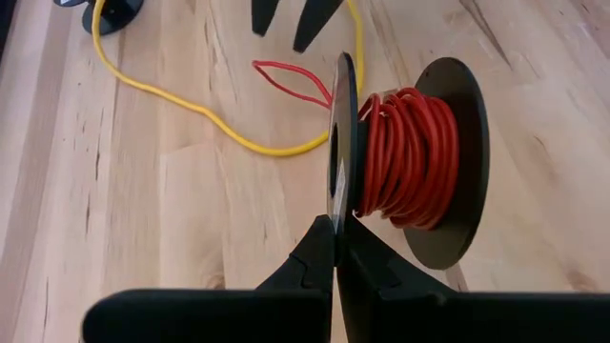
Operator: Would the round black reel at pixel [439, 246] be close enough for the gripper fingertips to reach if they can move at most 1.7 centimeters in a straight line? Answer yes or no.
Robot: no
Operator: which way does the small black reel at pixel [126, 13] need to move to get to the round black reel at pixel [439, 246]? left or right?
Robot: right
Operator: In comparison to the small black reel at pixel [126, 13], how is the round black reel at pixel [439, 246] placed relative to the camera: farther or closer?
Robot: closer
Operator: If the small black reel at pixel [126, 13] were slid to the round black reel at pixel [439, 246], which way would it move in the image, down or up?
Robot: down
